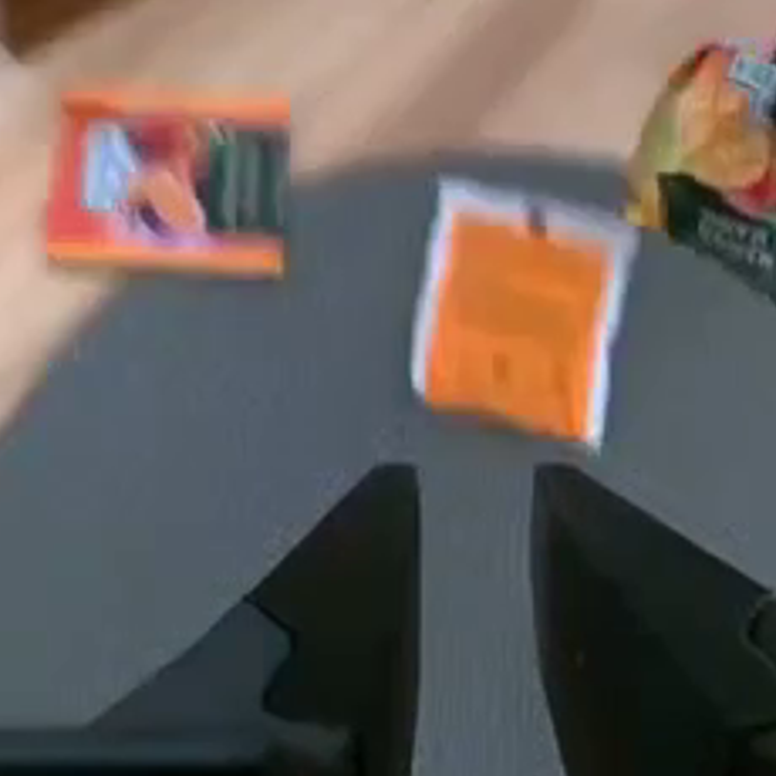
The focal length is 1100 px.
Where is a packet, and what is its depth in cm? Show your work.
Location: (531, 258)
Edge pixels: (420, 294), (615, 330)
Apparent size = sqrt((615 - 420)**2 + (330 - 294)**2) = 198 px
True size ~ 6.6 cm
Distance from the camera = focal length * true size / apparent size = 1100 * 6.6 / 198 = 36.7 cm
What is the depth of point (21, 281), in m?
0.342
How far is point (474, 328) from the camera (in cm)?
35.4
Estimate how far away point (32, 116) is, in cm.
36.5
